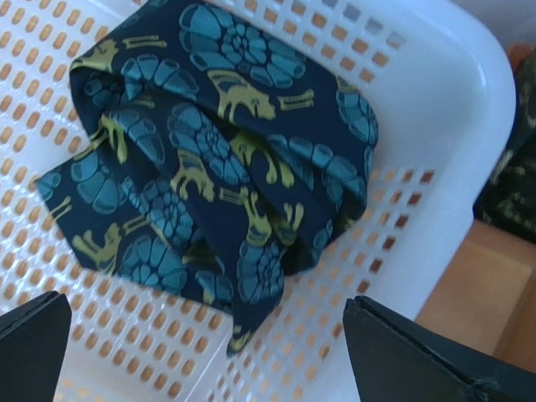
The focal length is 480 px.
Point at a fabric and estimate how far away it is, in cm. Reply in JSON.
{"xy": [207, 197], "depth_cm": 20.4}
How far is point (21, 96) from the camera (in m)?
0.278
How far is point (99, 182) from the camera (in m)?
0.272
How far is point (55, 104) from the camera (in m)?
0.277
